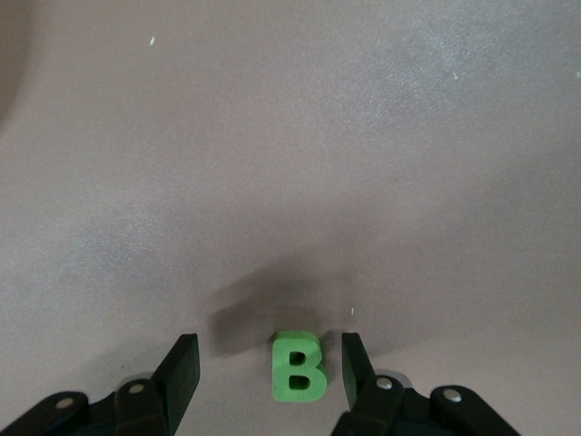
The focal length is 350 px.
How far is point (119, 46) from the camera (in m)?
0.149
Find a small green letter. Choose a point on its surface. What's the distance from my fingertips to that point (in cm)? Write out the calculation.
Where the fingertips would meet: at (269, 347), depth ≈ 16.4 cm
Small green letter: at (300, 377), depth ≈ 16.5 cm
Forward = object depth - fingertip depth = 16.5 - 16.4 = 0.1 cm
Right of the fingertips ≈ 1.4 cm
Down from the fingertips ≈ 1.5 cm
Distance = √(forward² + right² + down²) = √(0.1² + 1.4² + 1.5²) = 2.1 cm
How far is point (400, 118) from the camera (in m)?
0.148
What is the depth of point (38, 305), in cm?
16.8
